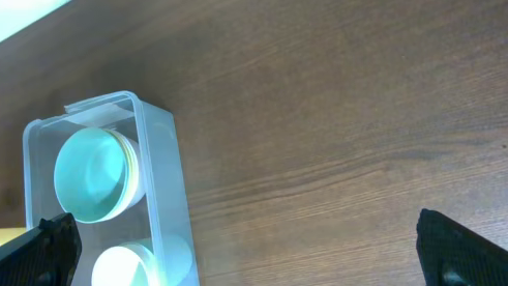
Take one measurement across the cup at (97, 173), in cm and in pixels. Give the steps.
Actual span ≈ 11.8 cm
Edges: (92, 128), (103, 219)
Span in the image = sqrt((103 - 92)^2 + (219 - 128)^2) = 92 px
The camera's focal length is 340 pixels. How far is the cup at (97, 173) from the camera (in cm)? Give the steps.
Distance = focal length * actual span / span in the image = 340 * 11.8 / 92 = 43.6 cm
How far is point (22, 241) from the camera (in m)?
0.074
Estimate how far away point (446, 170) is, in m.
0.350
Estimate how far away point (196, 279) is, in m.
0.428
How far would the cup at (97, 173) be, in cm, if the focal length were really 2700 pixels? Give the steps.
Distance = focal length * actual span / span in the image = 2700 * 11.8 / 92 = 346.3 cm
